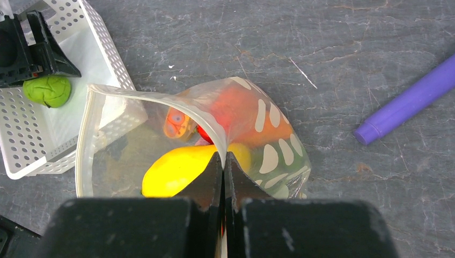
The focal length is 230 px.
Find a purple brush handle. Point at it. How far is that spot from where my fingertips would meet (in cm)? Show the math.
Where the fingertips would meet: at (223, 155), depth ≈ 15.0 cm
Purple brush handle: at (437, 83), depth ≈ 30.1 cm
Ahead = object depth - fingertip depth = 30.1 - 15.0 = 15.1 cm
Right of the fingertips ≈ 27.7 cm
Down from the fingertips ≈ -7.7 cm
Straight-line distance = √(ahead² + right² + down²) = √(15.1² + 27.7² + (-7.7)²) = 32.5 cm
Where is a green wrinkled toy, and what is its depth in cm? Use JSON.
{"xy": [46, 90], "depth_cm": 40.6}
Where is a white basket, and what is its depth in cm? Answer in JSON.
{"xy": [38, 148], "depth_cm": 40.0}
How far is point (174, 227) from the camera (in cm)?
3.2
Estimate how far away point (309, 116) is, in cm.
35.4
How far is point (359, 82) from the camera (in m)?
0.351
